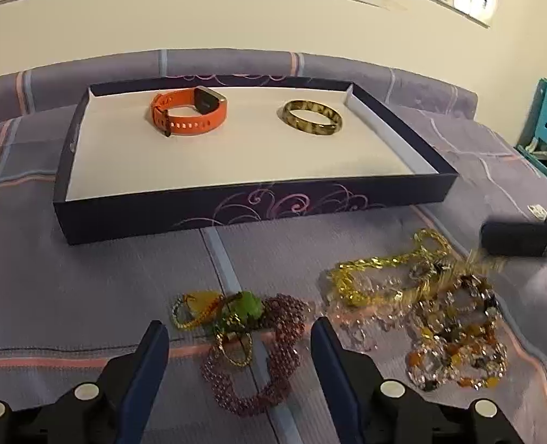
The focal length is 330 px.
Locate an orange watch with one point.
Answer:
(189, 113)

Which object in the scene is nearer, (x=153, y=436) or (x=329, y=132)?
(x=153, y=436)

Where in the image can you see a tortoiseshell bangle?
(313, 118)

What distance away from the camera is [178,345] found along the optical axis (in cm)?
13.7

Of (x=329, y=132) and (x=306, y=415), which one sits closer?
(x=306, y=415)

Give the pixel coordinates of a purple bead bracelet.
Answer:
(256,369)

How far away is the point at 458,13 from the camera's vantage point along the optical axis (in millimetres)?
434

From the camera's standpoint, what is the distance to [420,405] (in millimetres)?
68

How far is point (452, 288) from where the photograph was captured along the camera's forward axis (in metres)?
0.193

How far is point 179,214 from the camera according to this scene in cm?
18.1

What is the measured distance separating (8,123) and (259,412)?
0.339 meters

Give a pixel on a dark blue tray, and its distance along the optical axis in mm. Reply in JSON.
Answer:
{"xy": [253, 210], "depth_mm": 199}

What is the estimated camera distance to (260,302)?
15.7 cm

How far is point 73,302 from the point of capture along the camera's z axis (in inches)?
5.49

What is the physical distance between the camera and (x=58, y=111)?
27.5 cm

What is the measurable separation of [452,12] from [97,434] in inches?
25.99

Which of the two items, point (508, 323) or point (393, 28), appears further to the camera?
point (393, 28)

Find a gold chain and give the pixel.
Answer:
(388, 275)

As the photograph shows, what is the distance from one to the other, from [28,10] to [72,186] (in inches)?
10.04

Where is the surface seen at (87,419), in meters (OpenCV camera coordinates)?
(-0.042, 0.046, 0.058)

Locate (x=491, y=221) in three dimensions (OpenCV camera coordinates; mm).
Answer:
(121, -2, 156)

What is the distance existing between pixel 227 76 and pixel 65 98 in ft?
0.611
